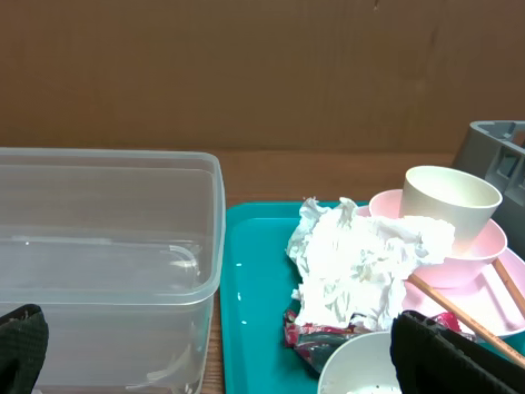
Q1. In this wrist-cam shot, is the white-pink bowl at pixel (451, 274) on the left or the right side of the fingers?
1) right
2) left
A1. 1

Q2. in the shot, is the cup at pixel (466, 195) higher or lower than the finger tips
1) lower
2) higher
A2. 2

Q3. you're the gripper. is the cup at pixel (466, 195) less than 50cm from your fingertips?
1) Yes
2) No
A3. 1

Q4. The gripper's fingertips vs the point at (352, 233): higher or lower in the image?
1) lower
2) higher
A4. 1

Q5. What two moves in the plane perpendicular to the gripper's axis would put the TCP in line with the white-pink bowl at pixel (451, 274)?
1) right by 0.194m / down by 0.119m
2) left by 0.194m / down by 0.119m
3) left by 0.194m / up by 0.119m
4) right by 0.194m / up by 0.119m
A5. 1

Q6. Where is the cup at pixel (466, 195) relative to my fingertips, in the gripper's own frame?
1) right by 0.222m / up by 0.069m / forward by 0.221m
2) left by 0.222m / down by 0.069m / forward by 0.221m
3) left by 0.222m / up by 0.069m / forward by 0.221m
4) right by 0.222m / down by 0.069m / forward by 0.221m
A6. 4

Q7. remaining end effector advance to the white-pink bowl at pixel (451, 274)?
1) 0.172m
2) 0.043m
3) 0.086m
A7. 1

